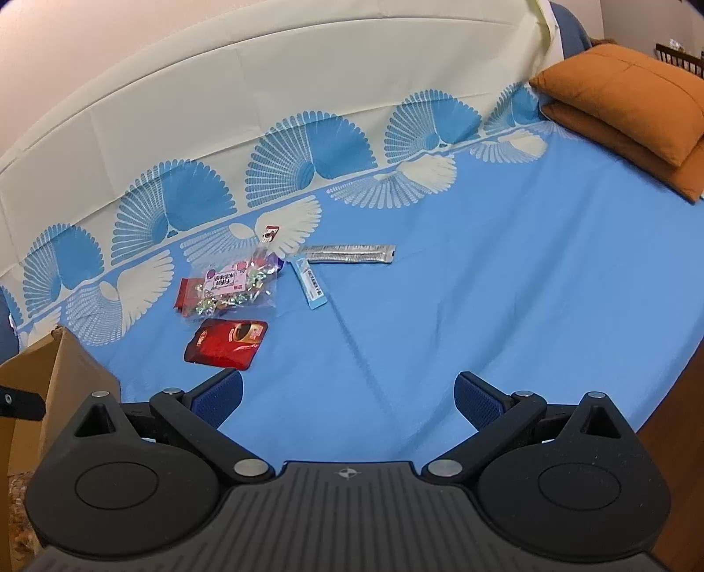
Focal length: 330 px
Relative to the camera, is the spot at (109, 380) farther off than the spot at (193, 94)? Answer in JSON.

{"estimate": false}

Relative to the camera, is the spot at (543, 195) farther off than the spot at (383, 416)? Answer in JSON.

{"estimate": true}

Relative to the camera, is the spot at (333, 220) farther off than the spot at (436, 318)? Answer in JSON.

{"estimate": true}

Determine whether the spot at (559, 340) is positioned at a distance of less than 20 cm from the camera. Answer in JSON.

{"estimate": false}

What's the 3D distance the spot at (109, 380) to the spot at (543, 195), in cm? Roughly is fine. Answer in JSON.

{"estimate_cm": 75}

